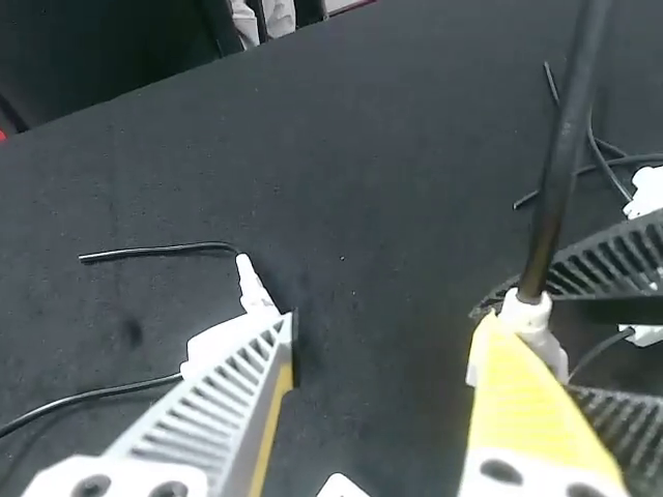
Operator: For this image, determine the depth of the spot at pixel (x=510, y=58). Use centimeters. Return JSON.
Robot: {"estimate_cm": 38.3}
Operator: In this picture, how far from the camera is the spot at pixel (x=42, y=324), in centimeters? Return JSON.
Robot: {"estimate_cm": 29.7}
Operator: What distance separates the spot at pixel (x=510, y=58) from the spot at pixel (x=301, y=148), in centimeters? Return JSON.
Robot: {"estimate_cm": 18.6}
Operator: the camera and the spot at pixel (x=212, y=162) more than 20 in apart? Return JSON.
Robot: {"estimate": false}
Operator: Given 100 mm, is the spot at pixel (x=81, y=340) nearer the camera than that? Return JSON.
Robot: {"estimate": false}
